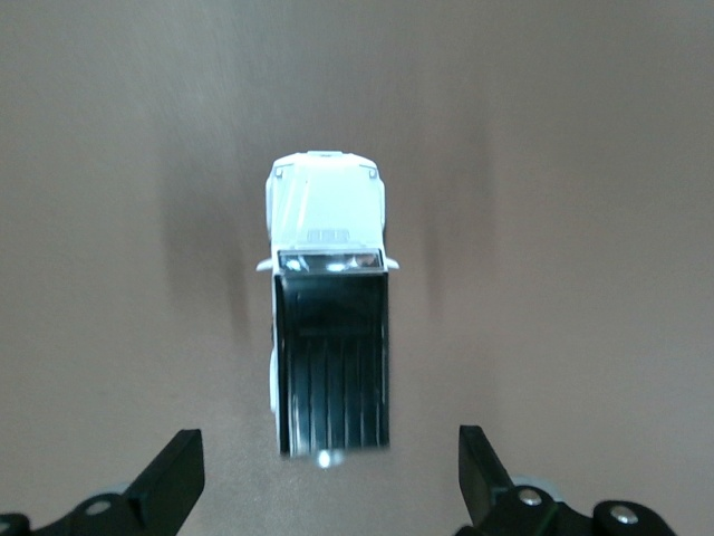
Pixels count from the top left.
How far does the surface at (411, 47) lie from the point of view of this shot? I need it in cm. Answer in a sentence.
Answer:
The surface at (411, 47) lies at roughly 20.5 cm from the camera.
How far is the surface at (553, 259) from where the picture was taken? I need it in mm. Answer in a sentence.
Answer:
From where the picture was taken, the surface at (553, 259) is about 224 mm away.
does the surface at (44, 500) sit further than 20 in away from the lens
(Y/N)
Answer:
N
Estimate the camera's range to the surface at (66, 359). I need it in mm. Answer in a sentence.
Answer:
The z-distance from the camera to the surface at (66, 359) is 193 mm.
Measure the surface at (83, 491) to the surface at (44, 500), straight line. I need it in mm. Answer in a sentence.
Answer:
The surface at (83, 491) and the surface at (44, 500) sit about 16 mm from each other.
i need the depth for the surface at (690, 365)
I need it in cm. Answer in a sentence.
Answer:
From the lens, the surface at (690, 365) is about 24.1 cm away.
